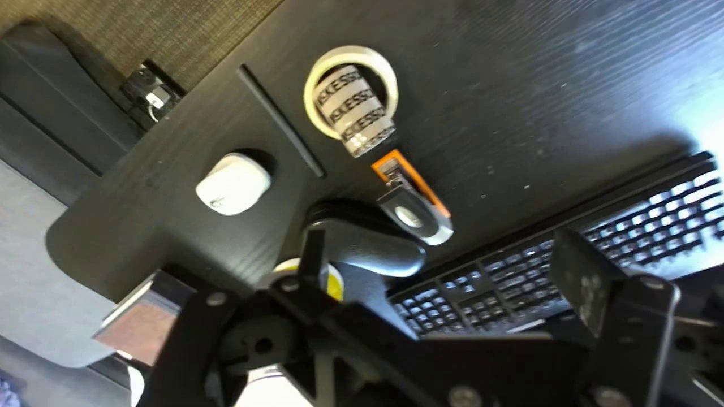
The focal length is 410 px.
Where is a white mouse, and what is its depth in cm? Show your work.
Position in the image: (237, 181)
Endpoints: (213, 167), (253, 203)
Apparent size = √((253 − 213)² + (203 − 167)²) = 54 px
True size ≈ 6.2 cm
Depth = focal length × true size ÷ apparent size = 410 × 6.2 ÷ 54 = 47.1 cm
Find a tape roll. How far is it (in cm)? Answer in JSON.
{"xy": [350, 54], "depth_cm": 39.8}
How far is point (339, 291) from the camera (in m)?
0.602
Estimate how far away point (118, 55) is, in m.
1.130
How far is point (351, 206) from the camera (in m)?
0.526
